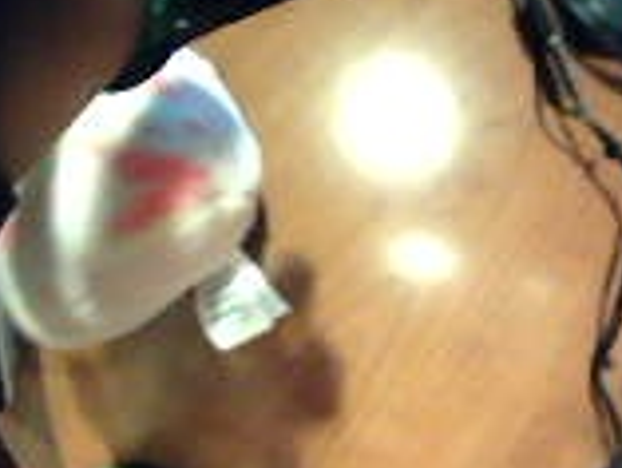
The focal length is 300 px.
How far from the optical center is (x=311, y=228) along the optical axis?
16.2 cm

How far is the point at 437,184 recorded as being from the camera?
0.493ft

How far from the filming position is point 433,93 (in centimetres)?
15.0

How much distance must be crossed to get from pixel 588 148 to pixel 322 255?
0.592 feet

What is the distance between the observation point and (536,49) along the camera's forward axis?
14.1cm

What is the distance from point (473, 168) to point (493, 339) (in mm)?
100

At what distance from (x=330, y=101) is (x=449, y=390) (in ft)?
0.589

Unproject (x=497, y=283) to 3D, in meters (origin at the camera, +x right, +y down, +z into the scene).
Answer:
(0.105, 0.025, 0.148)

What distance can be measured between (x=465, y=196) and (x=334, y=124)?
7.9 cm

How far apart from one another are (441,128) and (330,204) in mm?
72

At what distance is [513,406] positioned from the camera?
147 mm

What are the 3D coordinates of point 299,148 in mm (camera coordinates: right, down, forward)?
(-7, -45, 160)

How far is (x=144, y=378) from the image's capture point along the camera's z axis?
0.173m

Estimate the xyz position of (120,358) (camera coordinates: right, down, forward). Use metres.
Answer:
(-0.132, 0.076, 0.174)

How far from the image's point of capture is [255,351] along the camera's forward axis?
16.4 centimetres

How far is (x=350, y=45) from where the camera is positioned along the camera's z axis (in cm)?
15.4

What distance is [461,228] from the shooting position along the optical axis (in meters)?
0.149

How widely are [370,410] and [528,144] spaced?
18.6 centimetres
